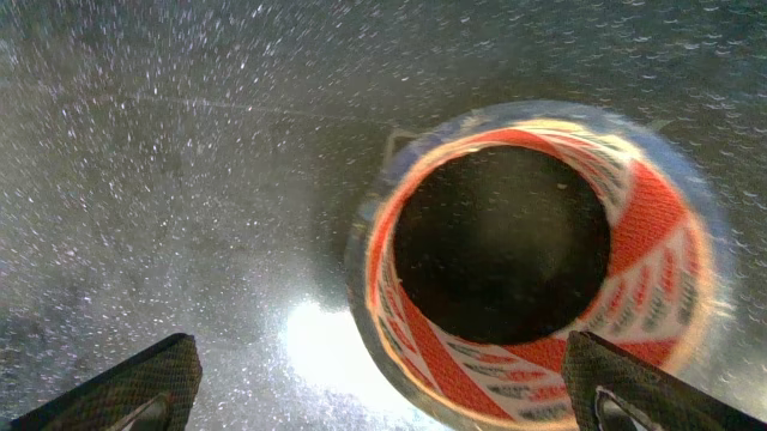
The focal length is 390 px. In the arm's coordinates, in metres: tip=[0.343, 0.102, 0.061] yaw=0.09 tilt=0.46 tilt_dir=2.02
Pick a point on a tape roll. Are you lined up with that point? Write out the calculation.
Tape roll: pixel (420, 346)
Where the gripper would land: (389, 325)
Offset right in the picture ≈ 0.008 m
Offset up in the picture ≈ -0.011 m
Picture right, in the arm's axes = (cos(yaw), sin(yaw)) = (cos(0.09), sin(0.09)) = (0.996, 0.090)
Picture up, in the arm's axes = (-sin(yaw), cos(yaw)) = (-0.090, 0.996)
Move = offset right × picture right + offset up × picture up = 0.008 × (0.996, 0.090) + (-0.011) × (-0.090, 0.996) = (0.009, -0.010) m
Goal = tip + move = (0.343, 0.102) + (0.009, -0.010) = (0.352, 0.092) m
Length of the move = √(0.009² + (-0.010)²) = 0.013 m
Lined up (within 0.02 m)? 0.013 < 0.02, so yes
